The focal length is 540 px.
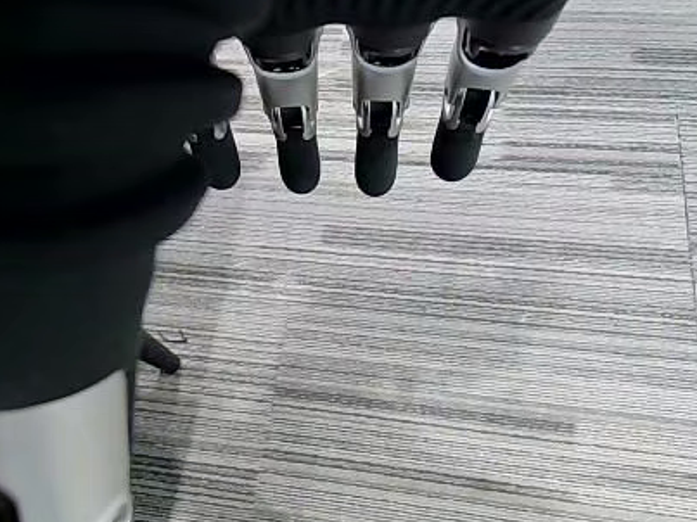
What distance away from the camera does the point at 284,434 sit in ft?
1.966

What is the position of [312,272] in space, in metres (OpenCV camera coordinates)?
(-0.047, 0.015, 0.685)

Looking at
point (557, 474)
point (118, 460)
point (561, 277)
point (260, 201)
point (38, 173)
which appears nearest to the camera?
point (38, 173)

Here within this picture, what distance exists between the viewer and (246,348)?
649 mm

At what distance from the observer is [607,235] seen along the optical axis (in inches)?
26.47

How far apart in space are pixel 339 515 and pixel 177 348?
0.279 meters

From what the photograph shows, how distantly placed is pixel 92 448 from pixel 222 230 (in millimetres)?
664

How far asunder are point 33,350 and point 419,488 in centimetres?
56.2

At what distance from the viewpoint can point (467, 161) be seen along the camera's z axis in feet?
0.567

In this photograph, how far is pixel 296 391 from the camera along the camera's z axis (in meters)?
0.620

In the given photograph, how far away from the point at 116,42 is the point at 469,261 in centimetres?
64.1

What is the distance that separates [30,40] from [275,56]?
0.303 ft

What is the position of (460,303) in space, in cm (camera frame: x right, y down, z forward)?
(13.3, 5.2, 65.0)

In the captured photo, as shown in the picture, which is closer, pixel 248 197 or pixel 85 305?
pixel 85 305

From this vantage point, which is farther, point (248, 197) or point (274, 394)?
point (248, 197)

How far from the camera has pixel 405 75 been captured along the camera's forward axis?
0.501 feet

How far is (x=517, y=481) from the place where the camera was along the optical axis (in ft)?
1.836

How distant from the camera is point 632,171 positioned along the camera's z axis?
0.705m

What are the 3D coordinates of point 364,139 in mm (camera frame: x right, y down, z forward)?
(5, -40, 185)

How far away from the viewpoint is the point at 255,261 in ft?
2.292

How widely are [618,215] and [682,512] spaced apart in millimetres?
339

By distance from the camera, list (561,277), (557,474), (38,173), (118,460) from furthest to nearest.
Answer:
(561,277)
(557,474)
(118,460)
(38,173)

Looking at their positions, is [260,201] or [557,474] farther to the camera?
[260,201]
